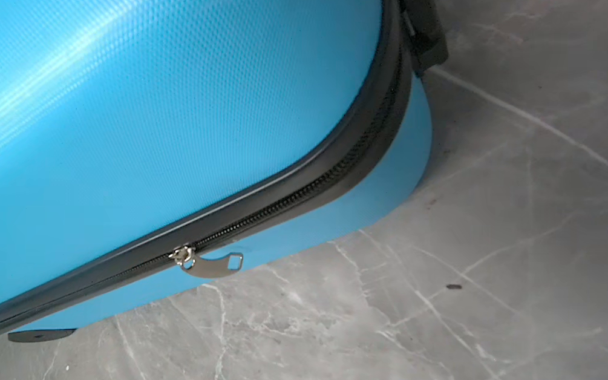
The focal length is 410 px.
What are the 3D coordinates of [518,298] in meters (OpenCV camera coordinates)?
(0.095, 0.047, 0.207)

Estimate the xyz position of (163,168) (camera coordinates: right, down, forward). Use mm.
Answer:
(-44, -6, 123)

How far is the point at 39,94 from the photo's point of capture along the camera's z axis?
3.78 inches

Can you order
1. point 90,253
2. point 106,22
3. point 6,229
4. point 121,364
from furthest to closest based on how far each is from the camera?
point 121,364, point 90,253, point 6,229, point 106,22

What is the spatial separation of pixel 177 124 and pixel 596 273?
0.607ft

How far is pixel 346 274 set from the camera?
0.817 feet

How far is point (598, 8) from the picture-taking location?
0.222 metres

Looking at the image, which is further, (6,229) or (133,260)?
(133,260)

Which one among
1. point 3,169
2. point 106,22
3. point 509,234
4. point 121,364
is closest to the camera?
point 106,22

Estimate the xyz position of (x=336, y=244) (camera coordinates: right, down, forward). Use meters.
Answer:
(0.017, 0.031, 0.255)

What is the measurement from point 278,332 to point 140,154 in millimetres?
178

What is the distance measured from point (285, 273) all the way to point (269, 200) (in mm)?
135

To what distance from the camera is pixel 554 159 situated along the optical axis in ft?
0.705

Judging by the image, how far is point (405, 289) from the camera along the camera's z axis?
231 millimetres

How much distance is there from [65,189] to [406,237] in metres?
0.177

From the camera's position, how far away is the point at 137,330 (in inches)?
12.84

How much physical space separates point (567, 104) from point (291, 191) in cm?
15.0

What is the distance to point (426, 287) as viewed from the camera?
0.227 metres

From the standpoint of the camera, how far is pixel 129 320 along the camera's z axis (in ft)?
1.097

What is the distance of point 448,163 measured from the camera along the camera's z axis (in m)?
0.237

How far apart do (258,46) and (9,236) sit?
118mm

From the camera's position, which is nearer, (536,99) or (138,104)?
(138,104)

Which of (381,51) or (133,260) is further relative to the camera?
(133,260)
